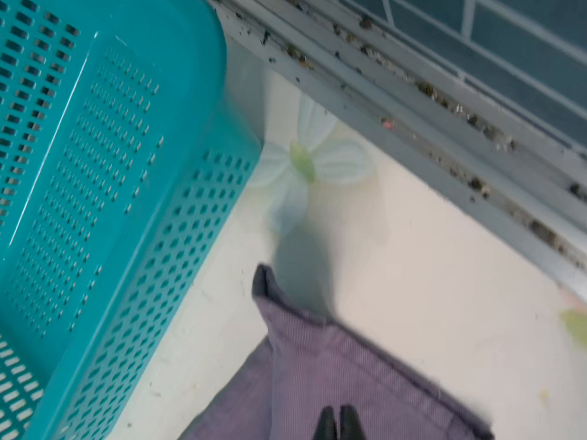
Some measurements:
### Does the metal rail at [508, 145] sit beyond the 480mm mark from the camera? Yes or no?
no

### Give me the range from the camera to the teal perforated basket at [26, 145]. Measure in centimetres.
31.7cm or so.

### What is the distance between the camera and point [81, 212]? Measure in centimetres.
31.4cm from the camera.

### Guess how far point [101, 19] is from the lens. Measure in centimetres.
It's roughly 29.2cm from the lens.

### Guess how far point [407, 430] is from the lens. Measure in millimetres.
Roughly 189mm.

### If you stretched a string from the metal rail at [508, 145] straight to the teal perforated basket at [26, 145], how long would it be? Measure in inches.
15.8in or so.

